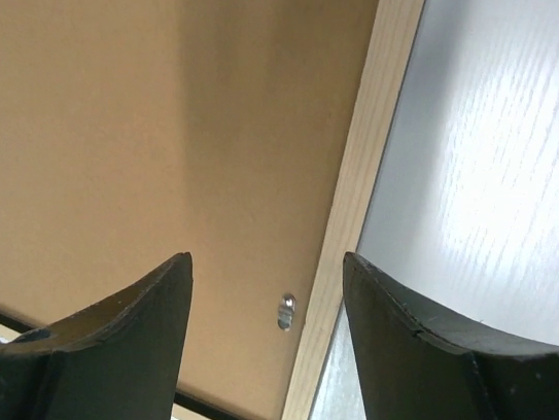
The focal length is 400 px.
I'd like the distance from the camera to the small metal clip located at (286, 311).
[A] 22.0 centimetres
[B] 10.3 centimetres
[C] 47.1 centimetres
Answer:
A
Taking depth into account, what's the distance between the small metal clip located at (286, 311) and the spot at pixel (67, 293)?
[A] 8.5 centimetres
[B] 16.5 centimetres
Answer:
B
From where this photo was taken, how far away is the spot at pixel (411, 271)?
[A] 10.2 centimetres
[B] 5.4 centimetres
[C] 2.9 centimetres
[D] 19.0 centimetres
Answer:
D
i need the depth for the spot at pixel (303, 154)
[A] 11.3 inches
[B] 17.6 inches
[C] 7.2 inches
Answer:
C
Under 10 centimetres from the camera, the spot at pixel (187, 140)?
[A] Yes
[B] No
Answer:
B
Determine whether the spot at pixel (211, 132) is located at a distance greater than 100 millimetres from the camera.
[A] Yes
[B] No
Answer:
A
